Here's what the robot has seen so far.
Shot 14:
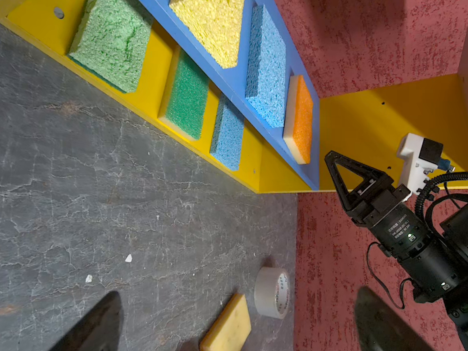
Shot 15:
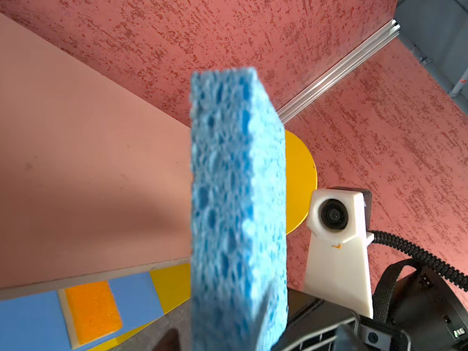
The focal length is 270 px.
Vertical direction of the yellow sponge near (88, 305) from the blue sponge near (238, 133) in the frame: down
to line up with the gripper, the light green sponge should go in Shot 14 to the right.
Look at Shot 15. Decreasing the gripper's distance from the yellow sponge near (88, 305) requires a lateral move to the left.
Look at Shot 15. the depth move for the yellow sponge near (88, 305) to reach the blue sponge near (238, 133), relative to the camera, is closer
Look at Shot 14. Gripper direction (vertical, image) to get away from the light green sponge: down.
